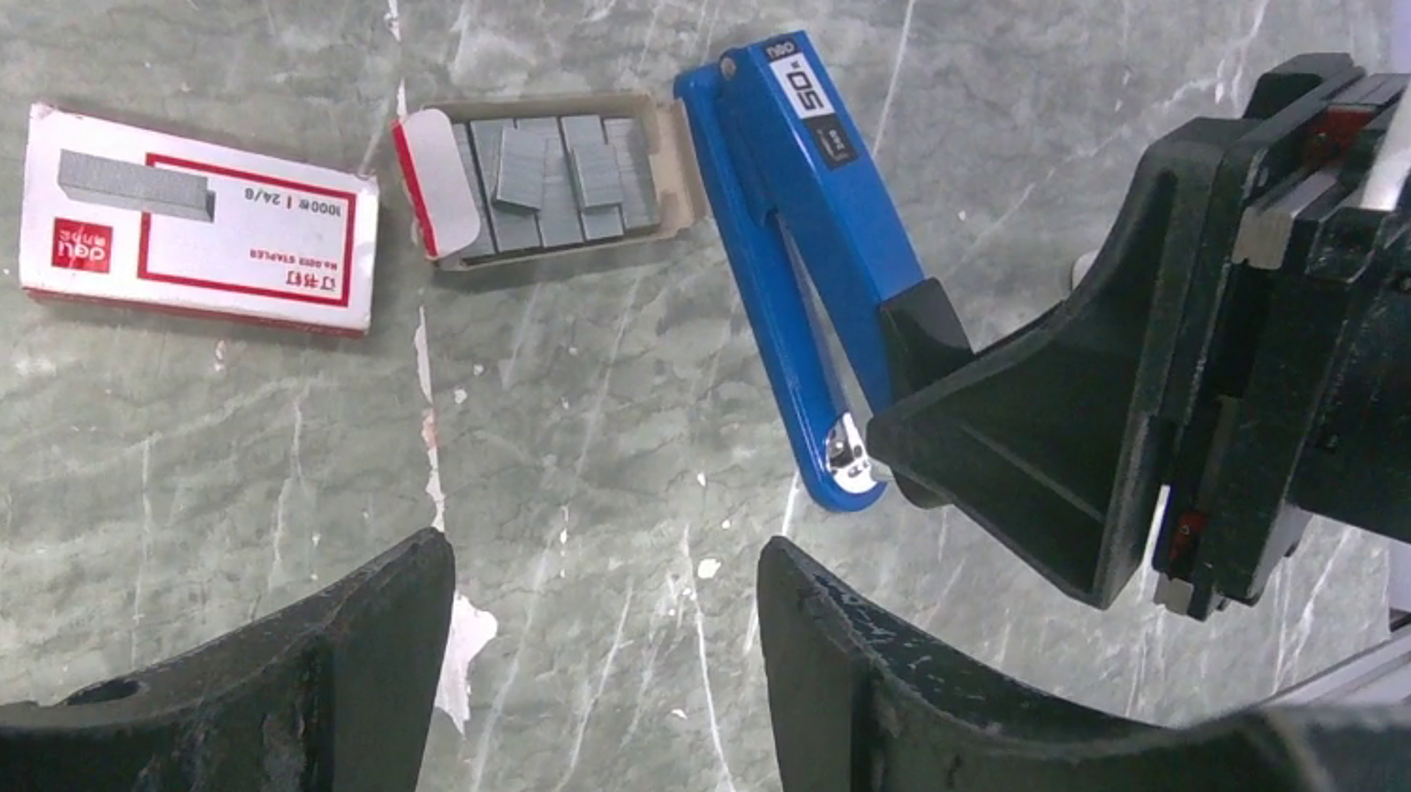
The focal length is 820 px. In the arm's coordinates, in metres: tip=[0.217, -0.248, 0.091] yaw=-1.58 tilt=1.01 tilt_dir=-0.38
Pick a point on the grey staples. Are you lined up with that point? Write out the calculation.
Grey staples: at (565, 170)
Going straight down, the gripper lands at: (459, 524)
Error right in the image ≈ 0.024 m
Error up in the image ≈ 0.099 m
Image right, in the arm's axes = (cos(yaw), sin(yaw)) = (cos(-1.58), sin(-1.58)) = (-0.009, -1.000)
Image up, in the arm's axes = (-sin(yaw), cos(yaw)) = (1.000, -0.009)
Move = error right × image right + error up × image up = 0.024 × (-0.009, -1.000) + 0.099 × (1.000, -0.009) = (0.099, -0.025) m
Target = tip + move = (0.217, -0.248) + (0.099, -0.025) = (0.316, -0.273) m
Distance to move = √(0.099² + (-0.025)²) = 0.102 m
Lined up (within 0.02 m)? 0.102 ≥ 0.02, so no
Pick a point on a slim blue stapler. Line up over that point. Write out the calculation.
Slim blue stapler: at (800, 226)
Going straight down, the gripper lands at: (459, 524)
Error right in the image ≈ 0.090 m
Error up in the image ≈ 0.088 m
Image right, in the arm's axes = (cos(yaw), sin(yaw)) = (cos(-1.58), sin(-1.58)) = (-0.009, -1.000)
Image up, in the arm's axes = (-sin(yaw), cos(yaw)) = (1.000, -0.009)
Move = error right × image right + error up × image up = 0.090 × (-0.009, -1.000) + 0.088 × (1.000, -0.009) = (0.087, -0.091) m
Target = tip + move = (0.217, -0.248) + (0.087, -0.091) = (0.304, -0.339) m
Distance to move = √(0.087² + (-0.091)²) = 0.126 m
Already lined up (within 0.02 m)? 0.126 ≥ 0.02, so no
